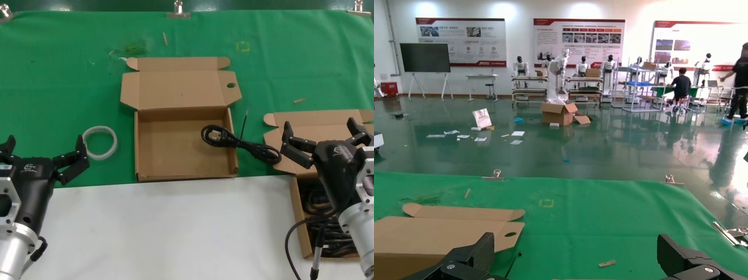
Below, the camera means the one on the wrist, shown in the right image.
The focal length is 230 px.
Q1. Is the gap between the camera and the open cardboard box seen at (558, 112) smaller than 3.3 m?
A1. No

Q2. Need to know the nearer one: the point at (723, 257) or the point at (502, 58).
A2. point at (723, 257)

Q3. nearer the camera? the point at (570, 153) or the point at (611, 10)
A3. point at (570, 153)

